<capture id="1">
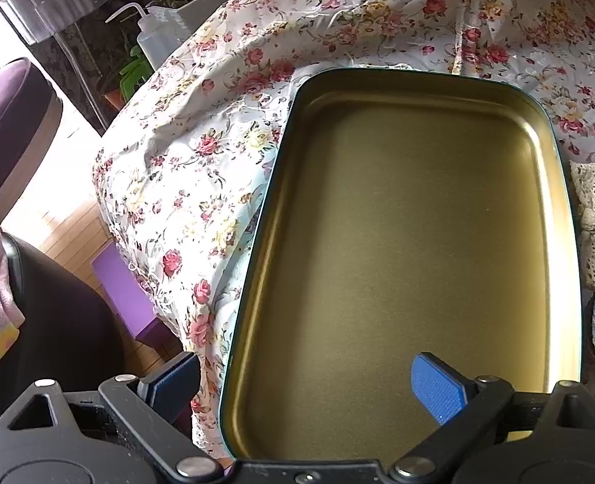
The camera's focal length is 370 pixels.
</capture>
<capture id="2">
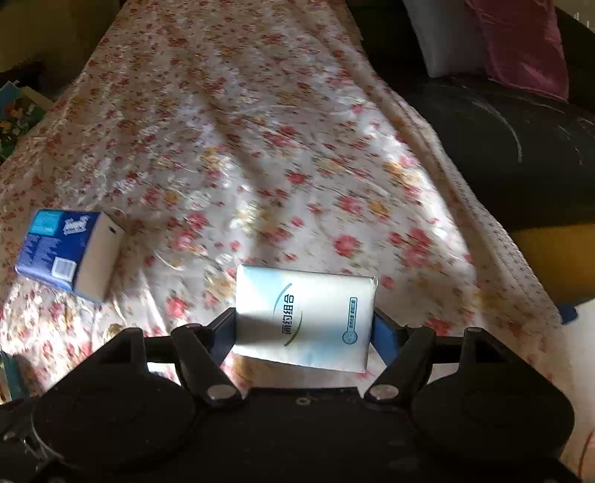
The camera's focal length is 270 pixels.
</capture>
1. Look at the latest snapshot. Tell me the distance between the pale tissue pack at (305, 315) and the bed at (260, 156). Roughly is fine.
The estimated distance from the bed at (260, 156) to the pale tissue pack at (305, 315) is 28 cm.
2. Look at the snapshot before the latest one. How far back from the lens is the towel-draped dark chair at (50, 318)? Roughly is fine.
The photo places the towel-draped dark chair at (50, 318) at a depth of 42 cm.
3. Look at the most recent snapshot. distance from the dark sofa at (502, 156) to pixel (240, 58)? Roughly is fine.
distance from the dark sofa at (502, 156) to pixel (240, 58) is roughly 57 cm
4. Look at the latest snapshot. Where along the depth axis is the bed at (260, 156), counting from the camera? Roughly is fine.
Judging by eye, the bed at (260, 156) is 35 cm from the camera.
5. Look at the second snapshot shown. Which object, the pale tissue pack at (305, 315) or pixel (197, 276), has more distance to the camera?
Of the pair the pale tissue pack at (305, 315) and pixel (197, 276), the one farther out is pixel (197, 276).
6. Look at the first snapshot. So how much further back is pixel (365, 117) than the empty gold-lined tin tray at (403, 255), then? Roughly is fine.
Seen from the camera, pixel (365, 117) lies further off than the empty gold-lined tin tray at (403, 255) by about 5 cm.
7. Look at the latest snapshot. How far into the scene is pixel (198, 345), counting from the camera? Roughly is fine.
Relative to the camera, pixel (198, 345) sits at a depth of 8 cm.
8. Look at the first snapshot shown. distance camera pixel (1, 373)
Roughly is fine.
Pixel (1, 373) lies at roughly 33 cm from the camera.
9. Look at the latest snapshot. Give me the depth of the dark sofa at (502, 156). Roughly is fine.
The camera's distance to the dark sofa at (502, 156) comes out to 42 cm.
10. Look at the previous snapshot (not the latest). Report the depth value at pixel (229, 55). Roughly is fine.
Pixel (229, 55) appears at a camera distance of 31 cm.
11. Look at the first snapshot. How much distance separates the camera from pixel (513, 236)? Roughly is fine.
The depth of pixel (513, 236) is 22 cm.
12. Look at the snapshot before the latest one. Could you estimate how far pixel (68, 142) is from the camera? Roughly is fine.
Judging by eye, pixel (68, 142) is 101 cm from the camera.
